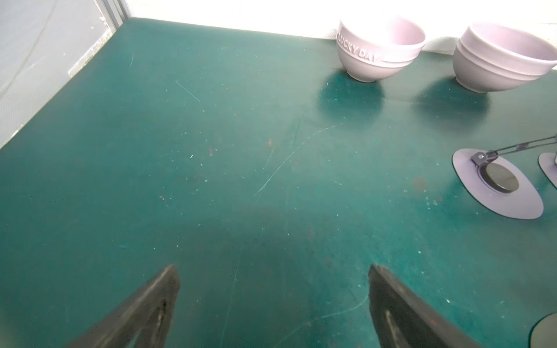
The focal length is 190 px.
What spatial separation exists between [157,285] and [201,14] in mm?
455

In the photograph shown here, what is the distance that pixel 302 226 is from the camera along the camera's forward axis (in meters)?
0.17

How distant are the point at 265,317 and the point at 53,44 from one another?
0.43 m

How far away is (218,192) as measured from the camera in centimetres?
18.2

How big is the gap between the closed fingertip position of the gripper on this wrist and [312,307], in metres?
0.06

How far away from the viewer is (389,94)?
0.963 ft

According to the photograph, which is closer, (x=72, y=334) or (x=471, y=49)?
(x=72, y=334)

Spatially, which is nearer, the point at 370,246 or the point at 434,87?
the point at 370,246

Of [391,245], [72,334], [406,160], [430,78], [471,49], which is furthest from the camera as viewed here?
[430,78]

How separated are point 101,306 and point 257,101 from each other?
0.766 feet

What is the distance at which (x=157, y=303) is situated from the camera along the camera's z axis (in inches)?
3.17

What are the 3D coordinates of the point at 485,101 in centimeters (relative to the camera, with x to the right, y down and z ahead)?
(32.6, -9.6, 30.2)

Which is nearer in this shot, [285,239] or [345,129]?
[285,239]

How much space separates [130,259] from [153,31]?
0.38 meters

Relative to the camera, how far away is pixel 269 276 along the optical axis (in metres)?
0.14

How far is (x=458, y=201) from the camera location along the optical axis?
0.644 ft

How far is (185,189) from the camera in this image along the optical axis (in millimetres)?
181

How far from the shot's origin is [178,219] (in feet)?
0.54

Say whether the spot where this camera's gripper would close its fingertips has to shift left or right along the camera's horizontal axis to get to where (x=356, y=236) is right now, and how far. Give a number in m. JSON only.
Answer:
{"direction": "right", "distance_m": 0.070}

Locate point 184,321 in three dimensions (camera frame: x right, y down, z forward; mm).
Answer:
(-59, 93, 126)

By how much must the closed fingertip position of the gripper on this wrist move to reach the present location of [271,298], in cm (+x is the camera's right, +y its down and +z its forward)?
(-0.3, 3.5, 4.2)

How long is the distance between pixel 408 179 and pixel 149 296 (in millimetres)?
233

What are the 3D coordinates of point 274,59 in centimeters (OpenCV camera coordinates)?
(-0.2, -17.2, 32.9)

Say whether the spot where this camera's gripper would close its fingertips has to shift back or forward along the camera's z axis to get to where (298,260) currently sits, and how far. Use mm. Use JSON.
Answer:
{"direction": "forward", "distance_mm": 58}

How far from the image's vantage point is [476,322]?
0.456 ft

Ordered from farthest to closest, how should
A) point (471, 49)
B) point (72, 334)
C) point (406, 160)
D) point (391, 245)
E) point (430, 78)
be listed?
point (430, 78)
point (471, 49)
point (406, 160)
point (391, 245)
point (72, 334)

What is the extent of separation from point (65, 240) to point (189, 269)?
10.0 cm
